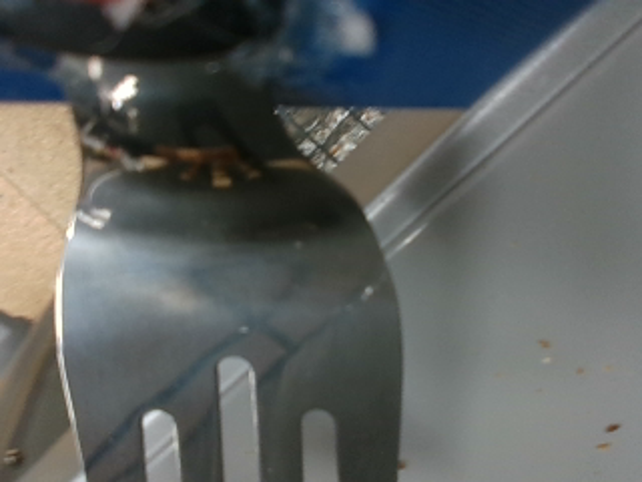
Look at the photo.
Query: does the spot at pixel <582, 211> sit further than 0.05 m away from the lens
Return a boolean.
Result: True
Query: Straight-line distance, the spot at pixel <436, 270> to the spot at pixel <544, 79>, in m?
Result: Close to 0.043 m.
Query: does the spot at pixel <436, 235> sit further than 0.2 m away from the lens
Return a boolean.
Result: False
Query: Okay, how far behind the spot at pixel <526, 328> does the spot at pixel <25, 440> sit, in m?
Result: by 0.101 m
